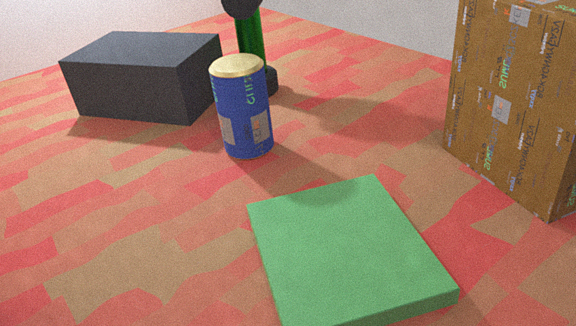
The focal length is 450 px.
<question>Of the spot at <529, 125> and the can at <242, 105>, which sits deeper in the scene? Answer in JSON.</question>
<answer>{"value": "can at <242, 105>"}</answer>
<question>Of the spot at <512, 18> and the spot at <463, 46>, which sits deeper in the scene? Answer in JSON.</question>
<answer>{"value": "spot at <463, 46>"}</answer>
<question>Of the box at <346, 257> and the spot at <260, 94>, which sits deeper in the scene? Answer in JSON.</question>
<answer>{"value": "spot at <260, 94>"}</answer>
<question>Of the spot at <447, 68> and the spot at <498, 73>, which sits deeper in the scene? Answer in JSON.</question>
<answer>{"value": "spot at <447, 68>"}</answer>
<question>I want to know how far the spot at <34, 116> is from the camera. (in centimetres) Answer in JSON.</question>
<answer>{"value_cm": 75.4}</answer>
